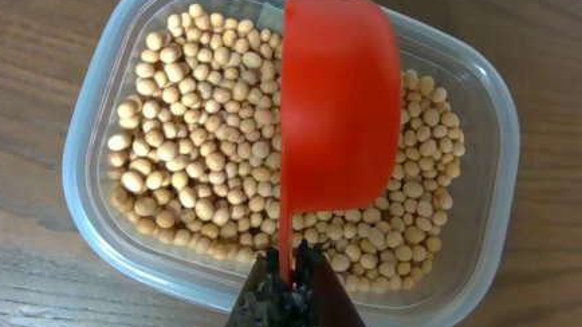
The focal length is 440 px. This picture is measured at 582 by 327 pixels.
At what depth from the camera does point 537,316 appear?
0.838 ft

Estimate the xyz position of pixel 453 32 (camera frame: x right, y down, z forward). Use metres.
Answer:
(0.094, -0.076, 0.251)

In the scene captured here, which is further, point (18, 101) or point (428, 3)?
point (428, 3)

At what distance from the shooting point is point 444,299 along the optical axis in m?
0.165

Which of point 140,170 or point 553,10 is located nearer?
point 140,170

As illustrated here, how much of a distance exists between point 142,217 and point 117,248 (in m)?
0.023

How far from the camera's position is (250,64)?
168 millimetres

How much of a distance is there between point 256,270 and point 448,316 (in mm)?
98

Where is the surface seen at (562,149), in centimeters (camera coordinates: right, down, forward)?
(16.3, -0.9, 26.4)

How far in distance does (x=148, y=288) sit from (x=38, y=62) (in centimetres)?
12.0

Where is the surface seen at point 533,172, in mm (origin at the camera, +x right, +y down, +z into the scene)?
(142, 5, 259)

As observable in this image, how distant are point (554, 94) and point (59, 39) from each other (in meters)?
0.279

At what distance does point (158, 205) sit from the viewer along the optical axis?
0.162 m

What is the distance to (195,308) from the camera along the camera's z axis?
213 mm

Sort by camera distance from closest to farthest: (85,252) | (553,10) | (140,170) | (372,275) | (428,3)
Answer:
(140,170) → (372,275) → (85,252) → (428,3) → (553,10)

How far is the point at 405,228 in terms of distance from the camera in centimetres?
18.5

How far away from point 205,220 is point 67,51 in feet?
0.367

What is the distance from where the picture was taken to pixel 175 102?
0.529ft

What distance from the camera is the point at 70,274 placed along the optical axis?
201 mm

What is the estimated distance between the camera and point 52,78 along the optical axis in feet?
0.659

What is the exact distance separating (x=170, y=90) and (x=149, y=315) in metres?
0.113

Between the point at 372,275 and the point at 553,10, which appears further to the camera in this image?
the point at 553,10

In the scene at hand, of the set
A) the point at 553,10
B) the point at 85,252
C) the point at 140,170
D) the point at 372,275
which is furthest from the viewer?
the point at 553,10
